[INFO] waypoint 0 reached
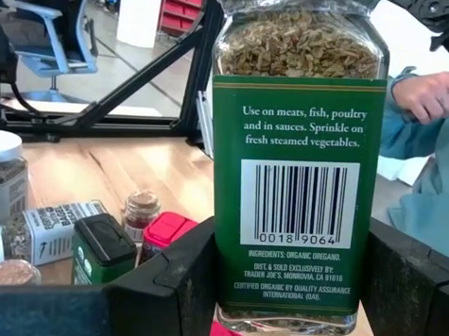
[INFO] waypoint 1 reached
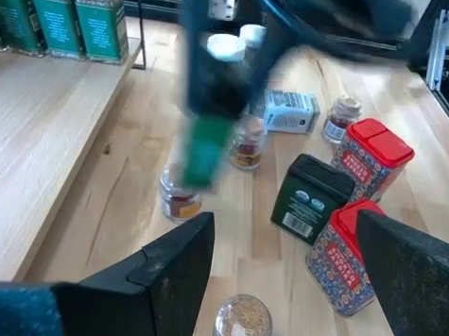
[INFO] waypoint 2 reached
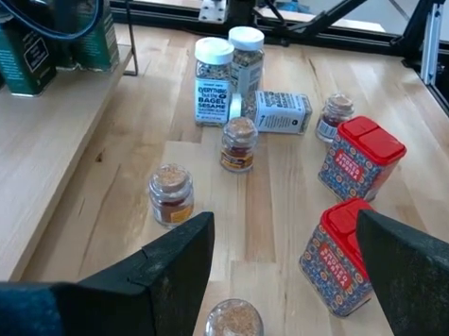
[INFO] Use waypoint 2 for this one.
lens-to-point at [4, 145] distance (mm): 316
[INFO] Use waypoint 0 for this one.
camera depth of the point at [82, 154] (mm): 538
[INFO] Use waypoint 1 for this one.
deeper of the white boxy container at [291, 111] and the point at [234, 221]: white boxy container at [291, 111]
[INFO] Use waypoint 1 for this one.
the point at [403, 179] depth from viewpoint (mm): 385
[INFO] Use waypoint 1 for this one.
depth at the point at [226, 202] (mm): 335
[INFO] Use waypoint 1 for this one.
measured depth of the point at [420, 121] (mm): 483
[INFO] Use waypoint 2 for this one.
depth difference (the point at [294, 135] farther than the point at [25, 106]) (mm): 67
